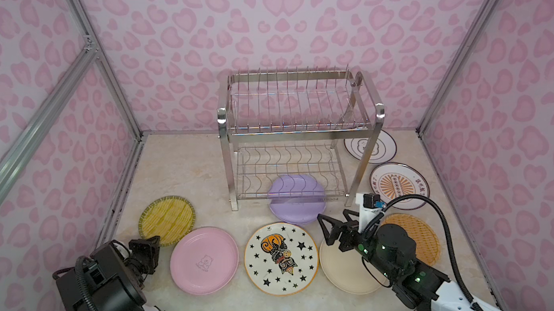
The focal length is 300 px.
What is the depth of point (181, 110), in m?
1.181
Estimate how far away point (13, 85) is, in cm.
67.8
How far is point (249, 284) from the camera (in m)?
0.840
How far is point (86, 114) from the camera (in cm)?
94.1
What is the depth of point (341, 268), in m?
0.858
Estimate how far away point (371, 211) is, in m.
0.671
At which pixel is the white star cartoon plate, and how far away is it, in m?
(281, 258), 0.886 m
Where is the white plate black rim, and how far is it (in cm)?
(385, 148), 116.2 cm
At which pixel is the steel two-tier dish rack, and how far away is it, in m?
(287, 122), 1.243 m
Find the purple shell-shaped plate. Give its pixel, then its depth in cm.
(295, 198), 103.5 cm
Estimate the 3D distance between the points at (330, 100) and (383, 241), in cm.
67.2
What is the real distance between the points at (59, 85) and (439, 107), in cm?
126.6
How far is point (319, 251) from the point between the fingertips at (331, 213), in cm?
16.1
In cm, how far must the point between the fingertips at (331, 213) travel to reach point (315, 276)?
20.5
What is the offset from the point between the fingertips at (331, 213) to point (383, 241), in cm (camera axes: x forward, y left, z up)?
-19.8, -5.8, -1.9
